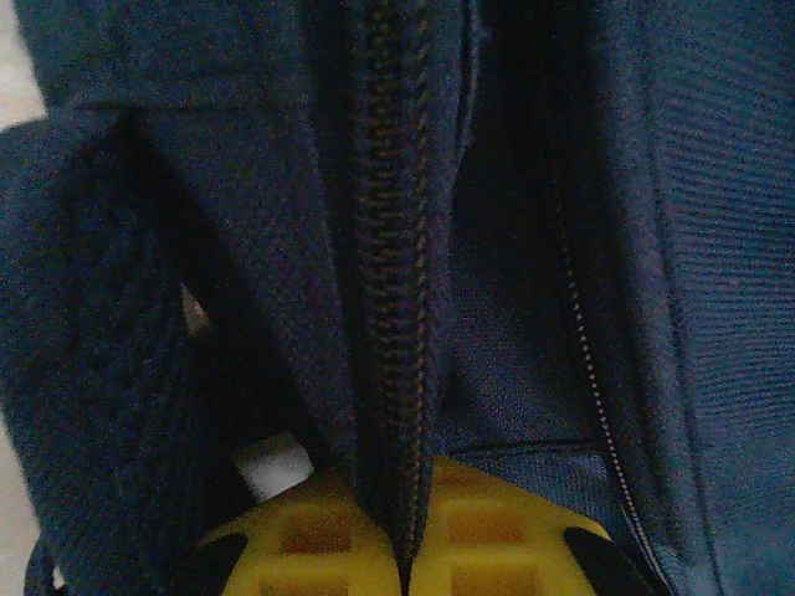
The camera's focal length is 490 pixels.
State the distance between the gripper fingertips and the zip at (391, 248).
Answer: Approx. 56mm
